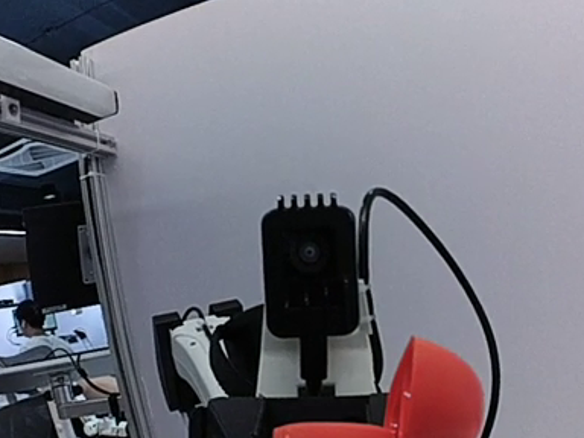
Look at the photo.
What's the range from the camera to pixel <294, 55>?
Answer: Around 74.8 centimeters.
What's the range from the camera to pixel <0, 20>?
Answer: Around 314.5 centimeters.
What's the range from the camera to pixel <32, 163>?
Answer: Around 392.5 centimeters.
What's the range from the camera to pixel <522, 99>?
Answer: Around 65.8 centimeters.
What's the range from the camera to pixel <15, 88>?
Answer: Around 56.7 centimeters.
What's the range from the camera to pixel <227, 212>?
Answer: Around 76.2 centimeters.
